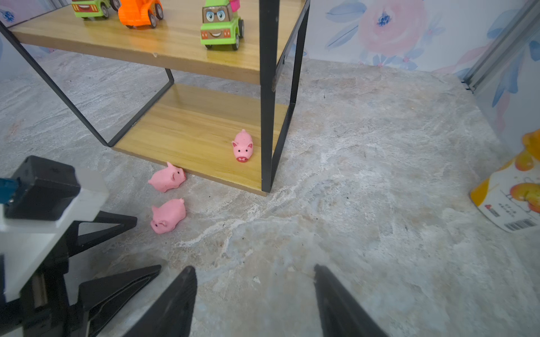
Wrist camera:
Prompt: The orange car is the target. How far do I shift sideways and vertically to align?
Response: Left by 108 millimeters, up by 131 millimeters.

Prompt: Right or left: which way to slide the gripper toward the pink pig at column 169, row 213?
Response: Left.

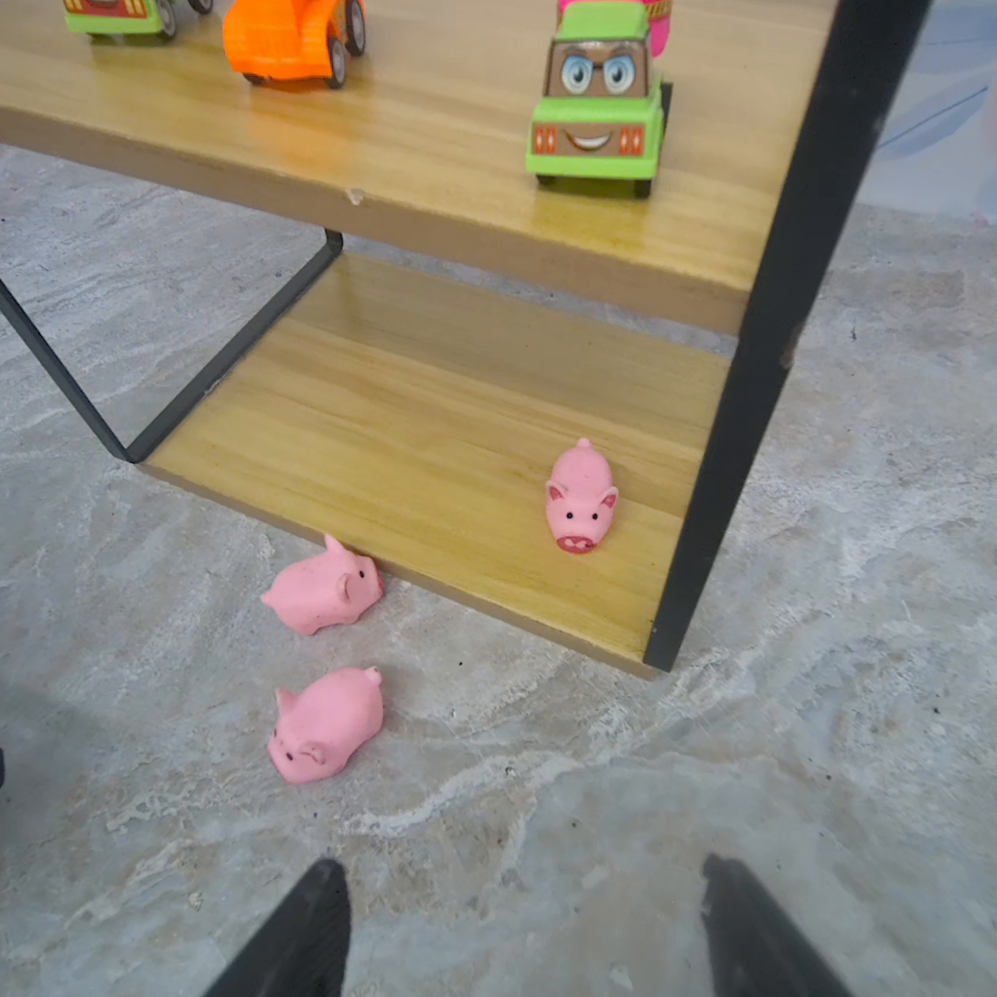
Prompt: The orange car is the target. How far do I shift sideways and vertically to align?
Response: Left by 60 millimeters, up by 127 millimeters.

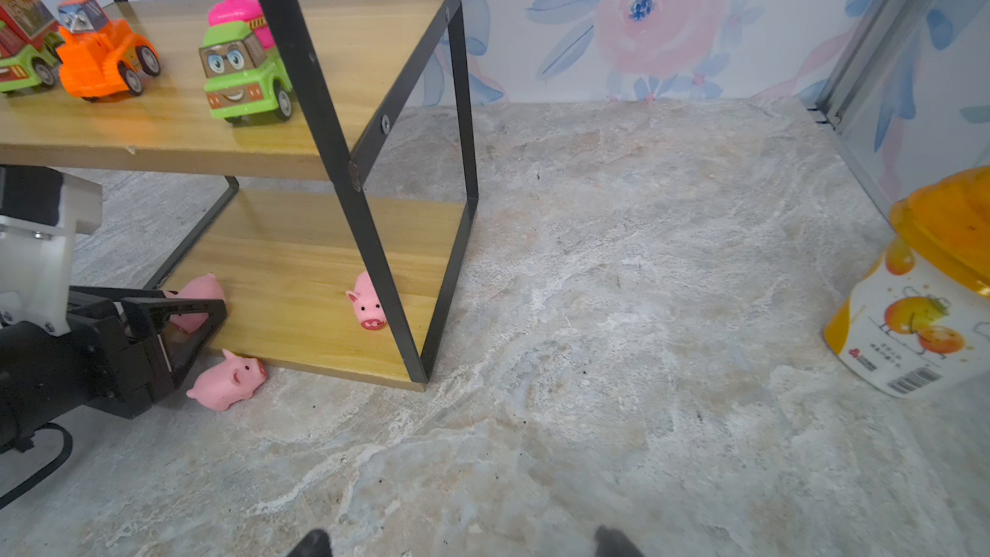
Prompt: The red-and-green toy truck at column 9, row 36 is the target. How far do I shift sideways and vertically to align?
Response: Left by 235 millimeters, up by 127 millimeters.

